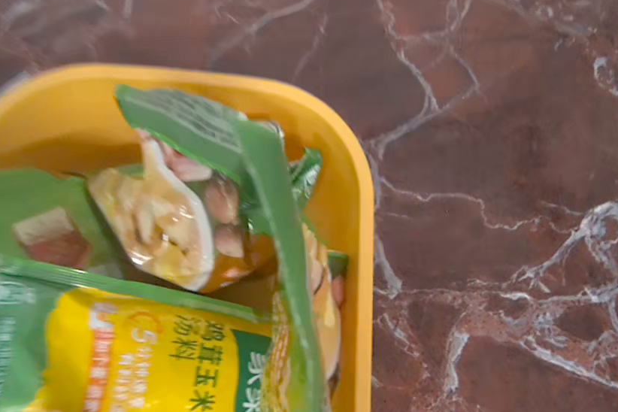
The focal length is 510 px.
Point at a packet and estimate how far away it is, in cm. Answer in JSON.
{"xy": [177, 207], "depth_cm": 19.1}
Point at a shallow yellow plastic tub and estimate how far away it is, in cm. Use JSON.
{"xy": [52, 125], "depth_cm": 21.9}
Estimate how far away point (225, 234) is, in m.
0.196
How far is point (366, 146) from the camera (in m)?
0.284
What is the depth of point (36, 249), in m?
0.203
